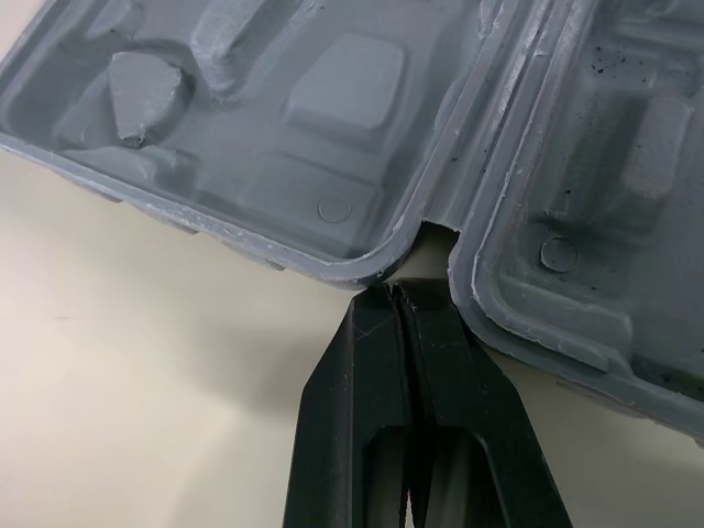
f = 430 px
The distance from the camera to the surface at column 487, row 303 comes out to 7.2 cm.
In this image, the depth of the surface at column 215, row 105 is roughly 11.2 cm.
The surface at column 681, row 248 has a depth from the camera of 8.6 cm.
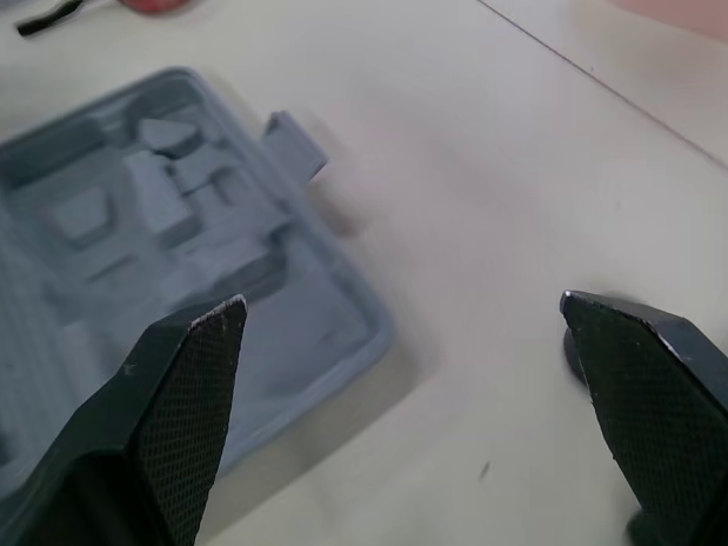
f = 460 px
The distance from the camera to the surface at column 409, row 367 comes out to 17.7 cm.
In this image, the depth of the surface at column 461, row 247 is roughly 20.5 cm.
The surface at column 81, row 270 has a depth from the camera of 20.3 cm.
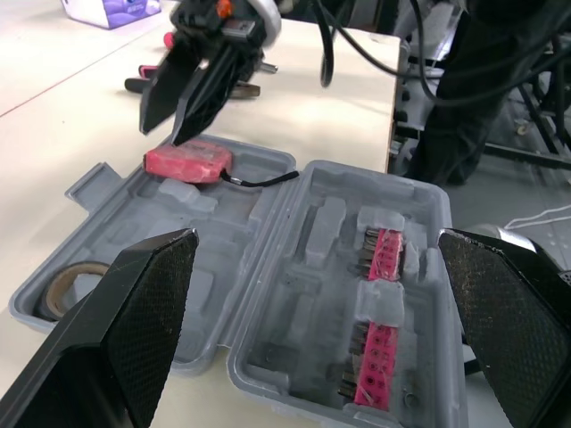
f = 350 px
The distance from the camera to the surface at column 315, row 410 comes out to 16.4 cm.
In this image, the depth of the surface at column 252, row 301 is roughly 20.8 cm.
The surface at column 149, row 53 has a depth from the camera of 49.1 cm.
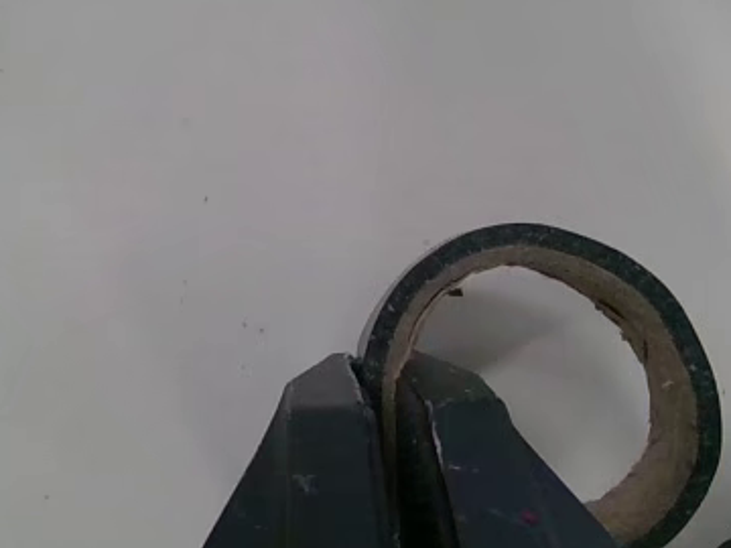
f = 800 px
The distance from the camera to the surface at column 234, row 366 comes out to 9.6 cm.
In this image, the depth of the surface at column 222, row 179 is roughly 10.1 cm.
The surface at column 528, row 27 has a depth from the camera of 11.9 cm.
